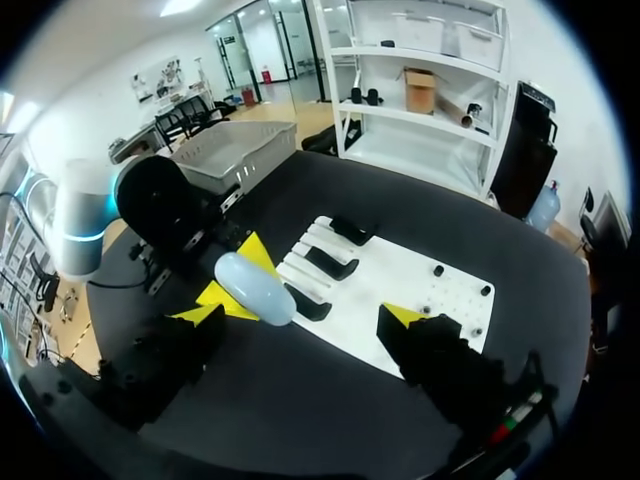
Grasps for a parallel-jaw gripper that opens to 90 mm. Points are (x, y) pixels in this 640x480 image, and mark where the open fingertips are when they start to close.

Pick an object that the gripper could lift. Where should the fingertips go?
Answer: [[322, 281], [339, 256]]

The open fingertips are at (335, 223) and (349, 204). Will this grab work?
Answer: No

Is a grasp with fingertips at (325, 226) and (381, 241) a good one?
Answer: Yes

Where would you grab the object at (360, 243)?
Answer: [[344, 245], [358, 225]]

